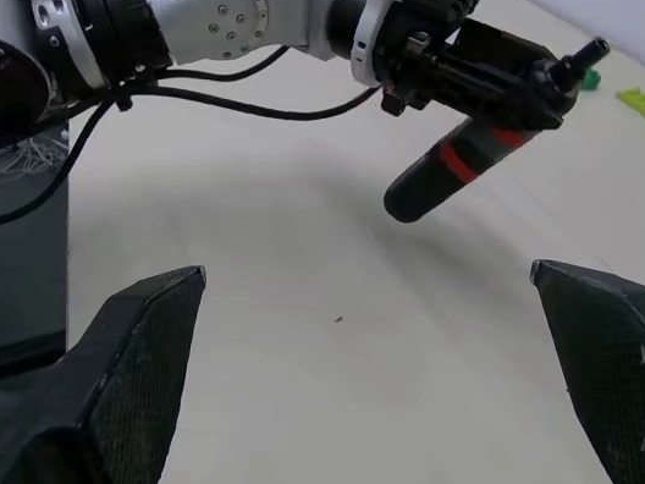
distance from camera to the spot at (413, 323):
31 cm
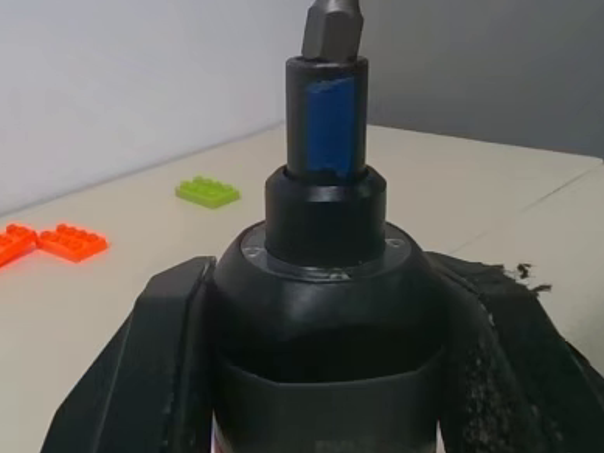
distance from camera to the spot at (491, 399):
7 cm
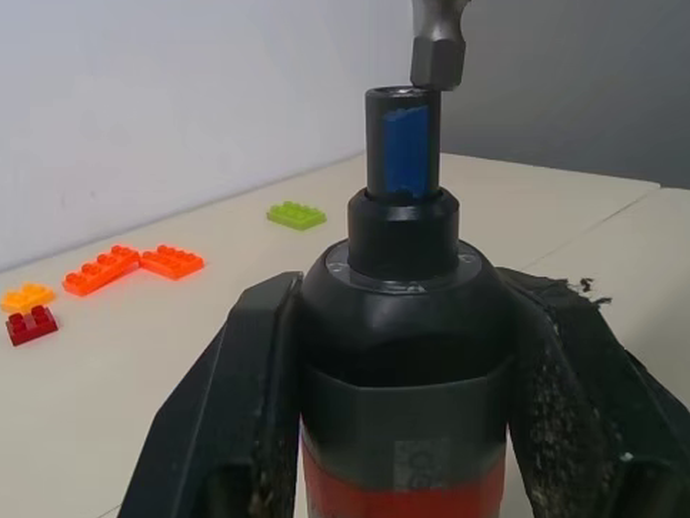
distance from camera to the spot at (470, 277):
8 cm
